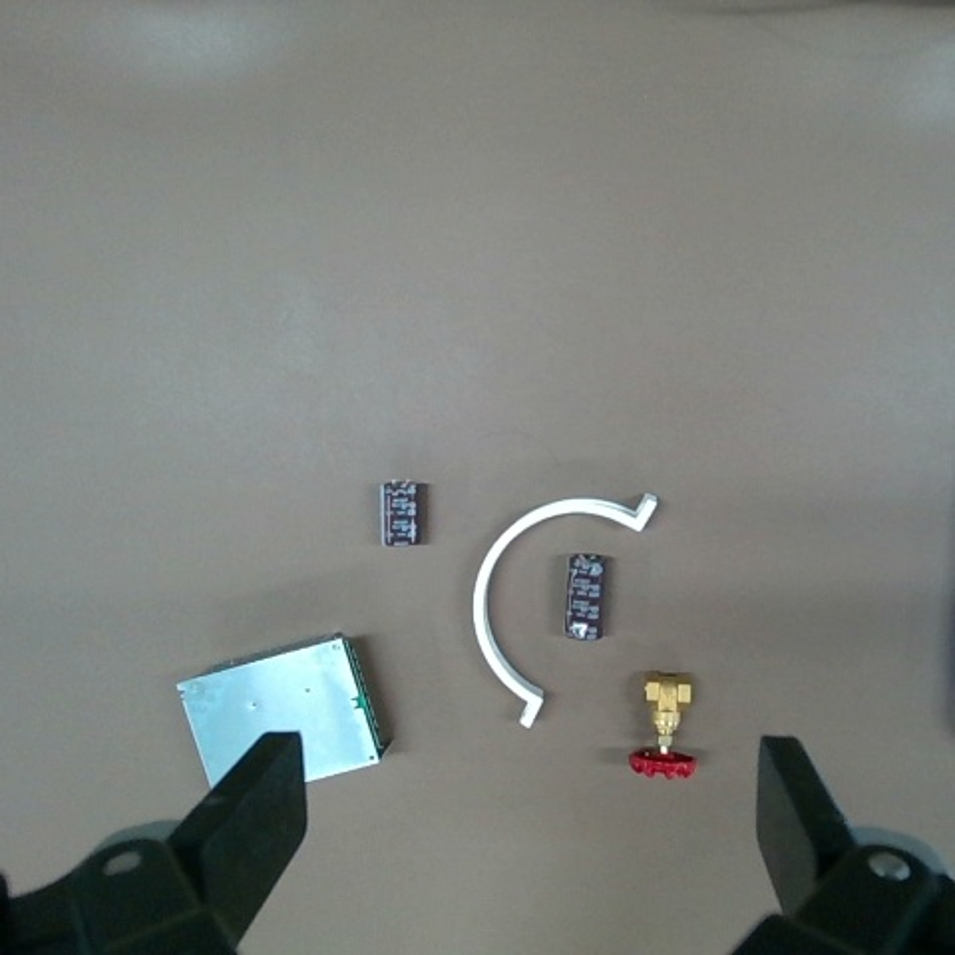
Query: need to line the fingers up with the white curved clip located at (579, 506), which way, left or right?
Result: Right
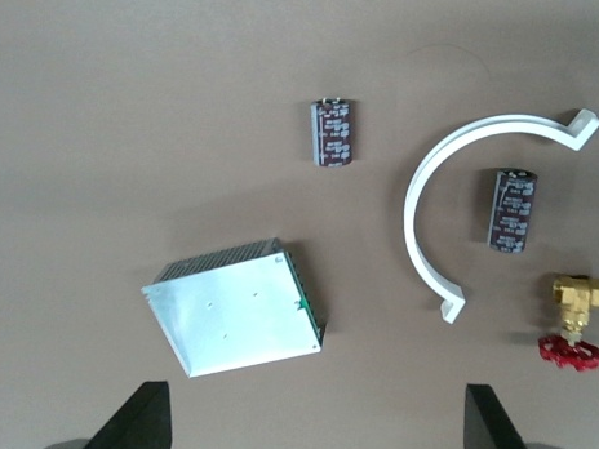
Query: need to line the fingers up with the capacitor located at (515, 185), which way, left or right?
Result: Right
